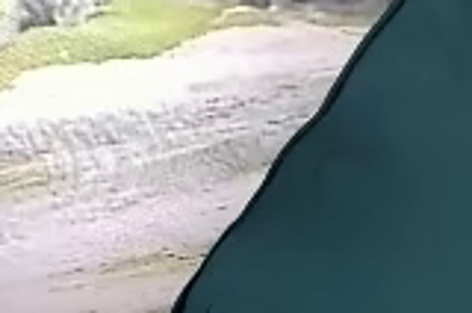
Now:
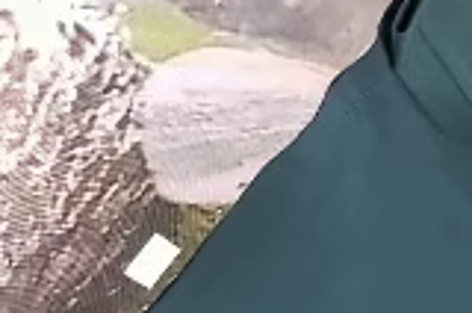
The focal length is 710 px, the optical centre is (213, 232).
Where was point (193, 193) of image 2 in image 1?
moved
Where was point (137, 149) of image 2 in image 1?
moved
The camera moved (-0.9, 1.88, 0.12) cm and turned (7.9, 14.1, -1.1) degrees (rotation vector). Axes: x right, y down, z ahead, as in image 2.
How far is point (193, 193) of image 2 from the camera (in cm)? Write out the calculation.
In image 1: it moved, so can't triangulate
Depth by eye ≈ 25.4 cm
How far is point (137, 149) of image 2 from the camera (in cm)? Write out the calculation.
In image 1: it moved, so can't triangulate
Depth by eye ≈ 23.2 cm
